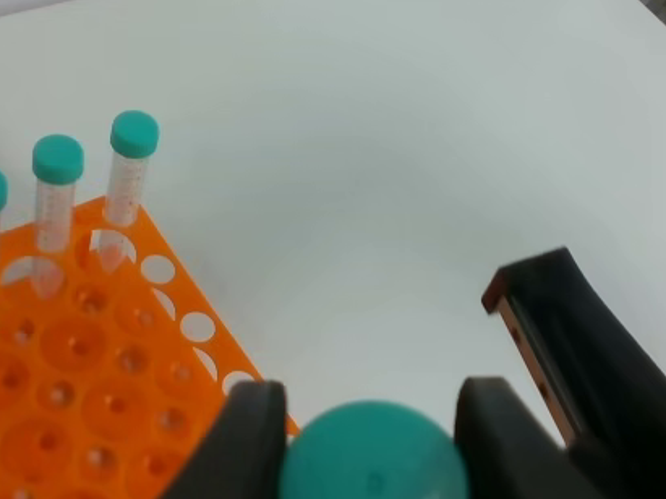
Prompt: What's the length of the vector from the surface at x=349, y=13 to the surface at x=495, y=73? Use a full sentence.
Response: A string stretched from the surface at x=349, y=13 to the surface at x=495, y=73 would measure 0.107 metres.

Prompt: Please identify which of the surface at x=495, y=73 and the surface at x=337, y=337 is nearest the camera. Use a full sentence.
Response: Of the surface at x=495, y=73 and the surface at x=337, y=337, nearest the camera position is the surface at x=337, y=337.

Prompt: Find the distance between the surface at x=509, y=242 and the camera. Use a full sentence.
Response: Looking through the camera, the surface at x=509, y=242 is about 0.572 metres away.

